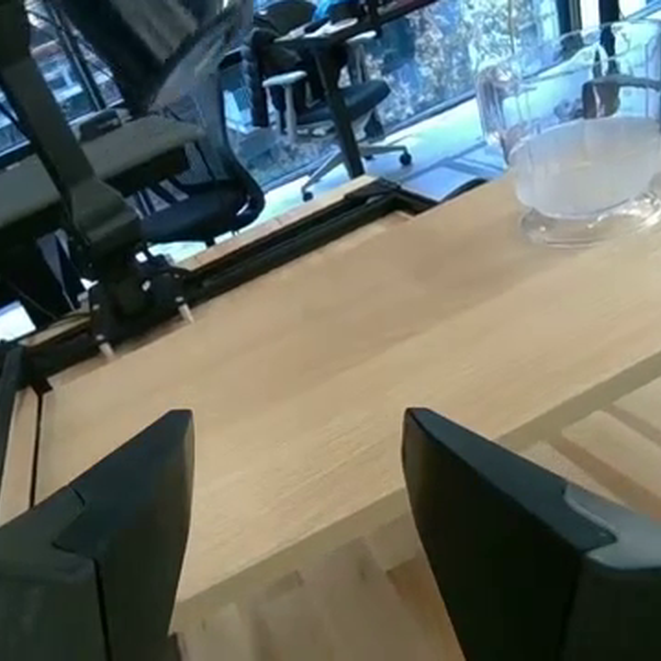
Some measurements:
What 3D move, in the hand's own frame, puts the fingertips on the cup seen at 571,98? Right by 12.9 cm, up by 6.0 cm and forward by 18.0 cm.
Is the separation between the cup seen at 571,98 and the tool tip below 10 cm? No.
